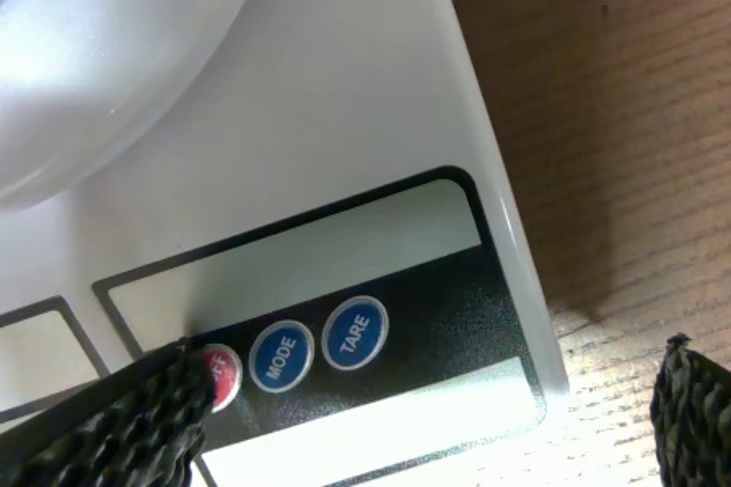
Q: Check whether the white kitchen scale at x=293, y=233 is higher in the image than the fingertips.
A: yes
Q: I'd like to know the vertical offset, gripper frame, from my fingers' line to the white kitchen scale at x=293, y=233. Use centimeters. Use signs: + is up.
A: 2.7
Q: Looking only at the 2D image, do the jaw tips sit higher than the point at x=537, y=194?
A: no
